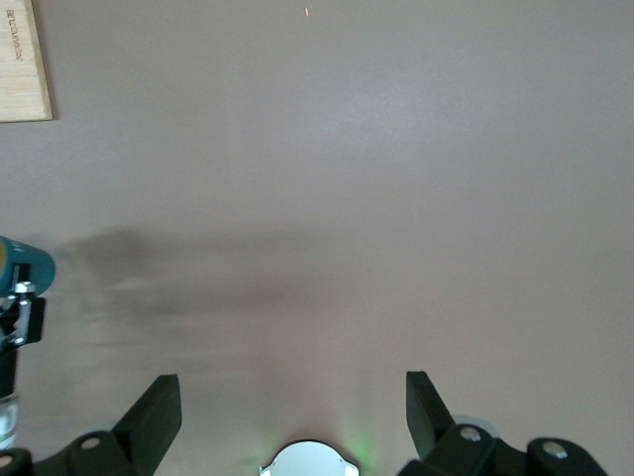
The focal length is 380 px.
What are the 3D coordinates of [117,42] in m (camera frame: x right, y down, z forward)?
(-0.308, -0.301, 0.578)

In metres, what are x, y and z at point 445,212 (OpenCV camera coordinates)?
(0.206, -0.044, 0.628)

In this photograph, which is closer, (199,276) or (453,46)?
(453,46)

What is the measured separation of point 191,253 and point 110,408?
346 millimetres

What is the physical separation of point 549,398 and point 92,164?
895mm

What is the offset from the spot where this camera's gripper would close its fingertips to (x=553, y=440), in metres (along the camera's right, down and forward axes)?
(0.072, -0.007, -0.065)

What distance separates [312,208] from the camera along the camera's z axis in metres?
0.63

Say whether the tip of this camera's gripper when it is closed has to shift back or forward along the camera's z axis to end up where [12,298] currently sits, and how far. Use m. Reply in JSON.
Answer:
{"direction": "forward", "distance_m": 0.304}

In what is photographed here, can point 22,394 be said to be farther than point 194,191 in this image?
Yes

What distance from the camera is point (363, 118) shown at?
598 millimetres

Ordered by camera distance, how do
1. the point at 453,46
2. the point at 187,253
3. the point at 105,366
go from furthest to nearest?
the point at 105,366 → the point at 187,253 → the point at 453,46

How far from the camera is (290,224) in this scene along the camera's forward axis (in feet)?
2.08

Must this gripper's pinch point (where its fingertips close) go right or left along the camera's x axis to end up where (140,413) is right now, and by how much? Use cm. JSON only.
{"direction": "left", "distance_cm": 4.5}

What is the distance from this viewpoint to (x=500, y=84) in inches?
23.06

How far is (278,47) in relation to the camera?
0.58 metres

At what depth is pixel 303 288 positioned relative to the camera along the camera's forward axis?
2.159 ft

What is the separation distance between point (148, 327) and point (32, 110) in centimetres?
39.5

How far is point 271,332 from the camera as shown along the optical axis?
67.5cm

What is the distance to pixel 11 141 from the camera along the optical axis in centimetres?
60.9

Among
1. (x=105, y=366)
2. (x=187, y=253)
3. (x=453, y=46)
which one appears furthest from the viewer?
(x=105, y=366)

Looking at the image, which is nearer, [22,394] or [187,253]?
[187,253]

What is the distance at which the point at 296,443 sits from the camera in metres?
0.72

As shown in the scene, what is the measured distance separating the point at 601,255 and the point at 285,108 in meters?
0.58

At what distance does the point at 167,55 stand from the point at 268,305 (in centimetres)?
43.1

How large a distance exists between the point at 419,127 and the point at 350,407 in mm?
507

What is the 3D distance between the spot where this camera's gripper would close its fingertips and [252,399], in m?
0.60

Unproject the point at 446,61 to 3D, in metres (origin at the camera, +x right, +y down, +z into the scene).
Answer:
(0.193, -0.270, 0.580)
